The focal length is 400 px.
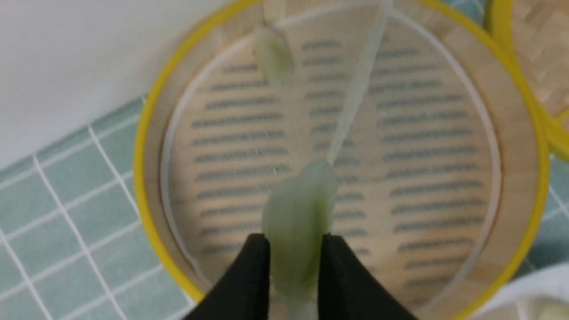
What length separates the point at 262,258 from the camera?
9.9 centimetres

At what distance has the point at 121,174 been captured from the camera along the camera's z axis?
0.977 feet

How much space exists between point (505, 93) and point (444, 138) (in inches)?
1.90

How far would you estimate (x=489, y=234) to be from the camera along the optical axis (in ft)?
0.92

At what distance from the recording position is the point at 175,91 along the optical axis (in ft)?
0.90

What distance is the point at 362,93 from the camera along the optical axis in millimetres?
297

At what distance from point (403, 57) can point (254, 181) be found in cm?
14.3

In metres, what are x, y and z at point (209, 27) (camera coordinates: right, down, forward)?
(-0.051, -0.092, 0.270)

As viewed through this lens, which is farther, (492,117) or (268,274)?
(492,117)

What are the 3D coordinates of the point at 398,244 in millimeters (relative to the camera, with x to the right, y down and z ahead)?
(79, 56, 282)

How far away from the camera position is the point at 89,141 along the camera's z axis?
0.30 meters

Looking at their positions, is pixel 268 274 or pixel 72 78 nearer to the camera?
pixel 268 274

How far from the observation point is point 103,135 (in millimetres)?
301

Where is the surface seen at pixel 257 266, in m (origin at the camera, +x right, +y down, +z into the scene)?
(-0.007, 0.024, 0.095)

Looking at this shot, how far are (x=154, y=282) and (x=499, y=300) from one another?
9.61 inches

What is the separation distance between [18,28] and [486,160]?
0.965 ft

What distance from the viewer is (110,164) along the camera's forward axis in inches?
11.76

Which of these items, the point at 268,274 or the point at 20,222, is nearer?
the point at 268,274

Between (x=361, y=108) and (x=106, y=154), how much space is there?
0.19 metres

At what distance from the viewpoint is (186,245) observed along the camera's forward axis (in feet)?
0.89

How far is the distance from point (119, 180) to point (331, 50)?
0.599 feet
